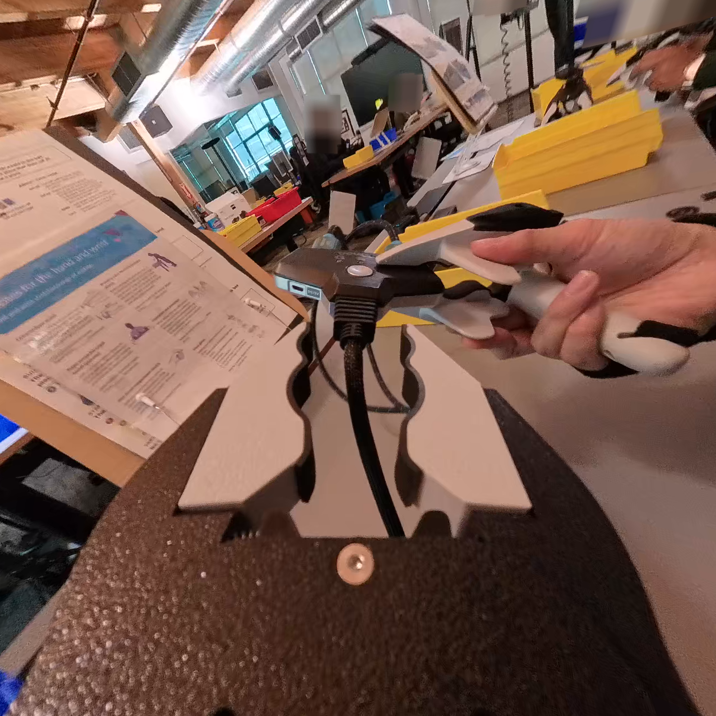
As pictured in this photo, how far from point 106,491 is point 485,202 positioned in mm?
2565

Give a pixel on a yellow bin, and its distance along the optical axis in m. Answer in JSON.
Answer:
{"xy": [573, 143], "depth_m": 0.613}

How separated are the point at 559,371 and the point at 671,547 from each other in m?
0.18

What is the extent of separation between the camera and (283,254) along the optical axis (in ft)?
14.71

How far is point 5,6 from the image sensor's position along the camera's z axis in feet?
9.04

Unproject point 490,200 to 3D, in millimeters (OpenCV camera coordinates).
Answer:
(364, -432, 826)

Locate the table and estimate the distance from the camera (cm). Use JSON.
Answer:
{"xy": [581, 445], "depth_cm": 27.9}

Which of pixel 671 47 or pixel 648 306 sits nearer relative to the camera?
pixel 648 306

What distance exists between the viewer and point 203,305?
1.397 feet

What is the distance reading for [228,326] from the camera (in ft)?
1.42

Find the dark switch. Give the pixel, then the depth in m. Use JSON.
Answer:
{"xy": [329, 276], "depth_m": 0.163}

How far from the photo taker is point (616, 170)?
624mm

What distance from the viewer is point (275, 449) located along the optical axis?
7.4cm

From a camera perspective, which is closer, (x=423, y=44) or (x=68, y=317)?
(x=68, y=317)

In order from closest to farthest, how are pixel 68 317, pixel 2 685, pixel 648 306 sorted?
pixel 648 306
pixel 2 685
pixel 68 317

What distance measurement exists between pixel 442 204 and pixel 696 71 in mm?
581

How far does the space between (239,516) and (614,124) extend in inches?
33.77

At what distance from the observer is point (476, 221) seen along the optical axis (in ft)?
0.61

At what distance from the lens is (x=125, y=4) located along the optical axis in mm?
3450

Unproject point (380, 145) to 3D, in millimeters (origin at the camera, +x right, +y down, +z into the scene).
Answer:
(258, -2384, 3378)
